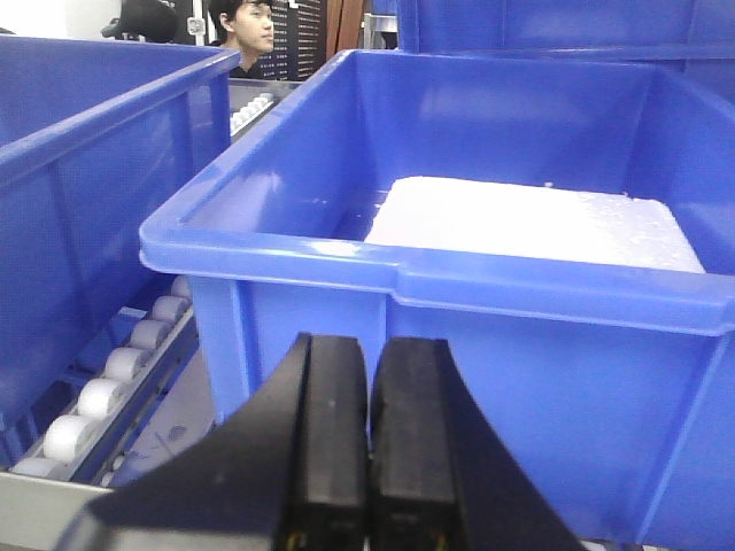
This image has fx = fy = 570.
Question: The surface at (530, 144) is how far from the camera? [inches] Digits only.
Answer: 25.4

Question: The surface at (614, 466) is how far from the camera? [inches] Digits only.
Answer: 10.6

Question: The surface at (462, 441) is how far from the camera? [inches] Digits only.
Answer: 3.3

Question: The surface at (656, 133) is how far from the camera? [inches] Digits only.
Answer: 22.4

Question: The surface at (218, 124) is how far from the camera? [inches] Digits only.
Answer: 24.7

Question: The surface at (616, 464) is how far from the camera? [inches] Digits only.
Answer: 10.6

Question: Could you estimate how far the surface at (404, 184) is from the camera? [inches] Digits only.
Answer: 21.4

